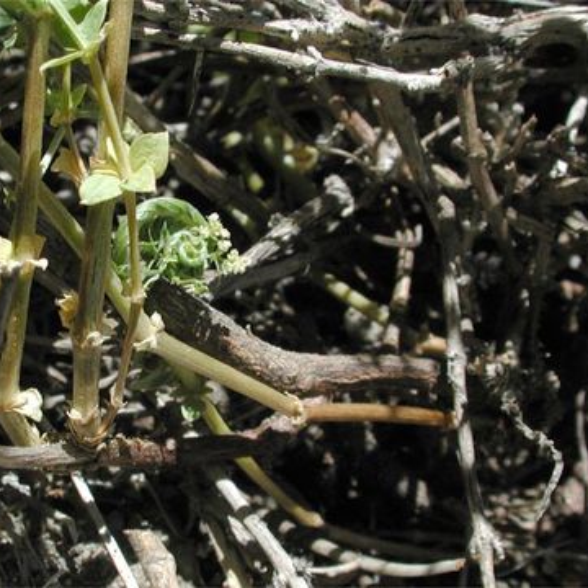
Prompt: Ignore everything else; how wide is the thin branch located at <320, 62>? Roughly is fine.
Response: Approx. 4 mm.

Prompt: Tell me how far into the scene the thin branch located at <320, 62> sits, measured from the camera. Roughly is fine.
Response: Approx. 358 mm.

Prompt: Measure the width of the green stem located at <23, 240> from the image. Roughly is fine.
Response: Approx. 5 mm.

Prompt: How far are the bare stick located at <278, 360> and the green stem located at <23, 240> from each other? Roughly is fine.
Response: Approx. 85 mm.

